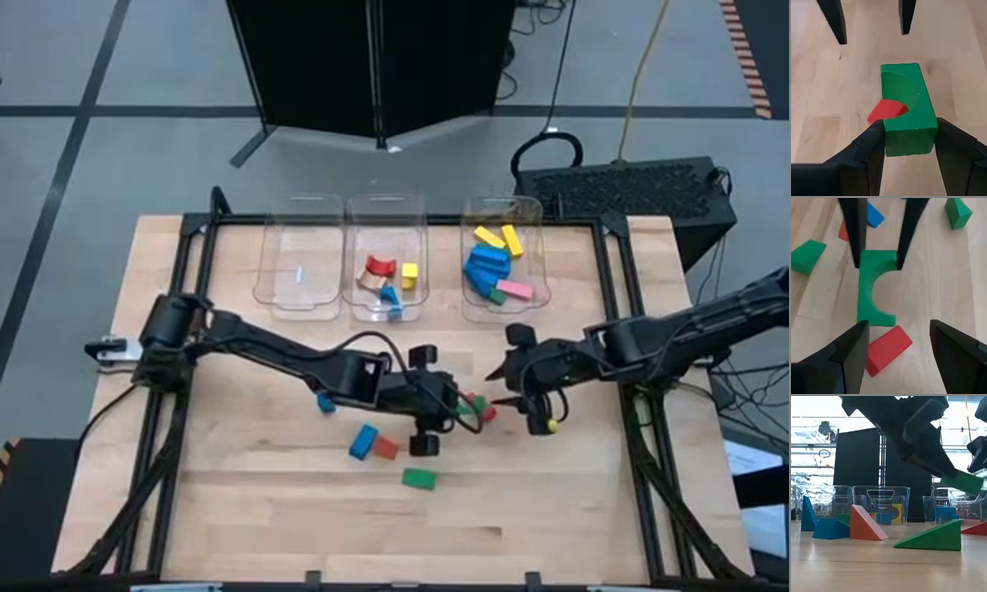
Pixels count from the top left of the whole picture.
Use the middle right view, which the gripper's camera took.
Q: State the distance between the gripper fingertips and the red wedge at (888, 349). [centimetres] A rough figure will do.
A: 10
